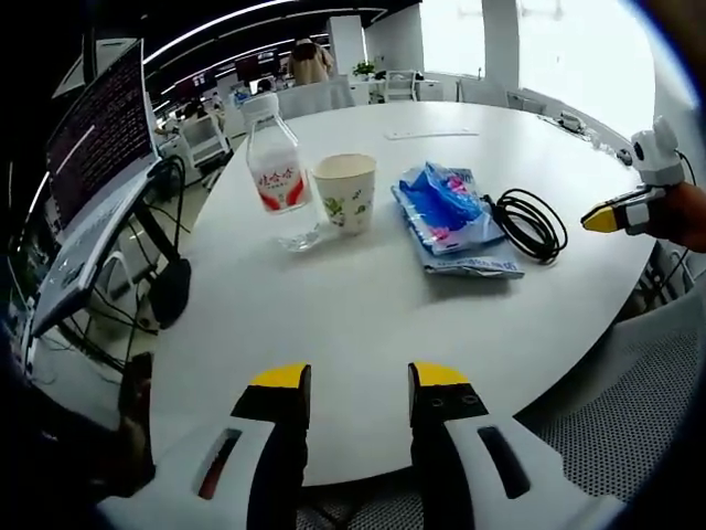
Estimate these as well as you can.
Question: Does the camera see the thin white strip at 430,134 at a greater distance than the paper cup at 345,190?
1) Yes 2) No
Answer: 1)

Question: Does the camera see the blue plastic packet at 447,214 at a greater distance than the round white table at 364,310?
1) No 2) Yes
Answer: 2)

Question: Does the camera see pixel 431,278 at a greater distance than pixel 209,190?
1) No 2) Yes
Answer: 1)

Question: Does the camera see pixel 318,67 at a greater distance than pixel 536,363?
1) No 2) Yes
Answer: 2)

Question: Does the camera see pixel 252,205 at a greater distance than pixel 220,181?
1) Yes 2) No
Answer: 2)

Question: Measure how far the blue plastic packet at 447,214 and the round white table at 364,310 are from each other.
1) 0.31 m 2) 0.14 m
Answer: 2)

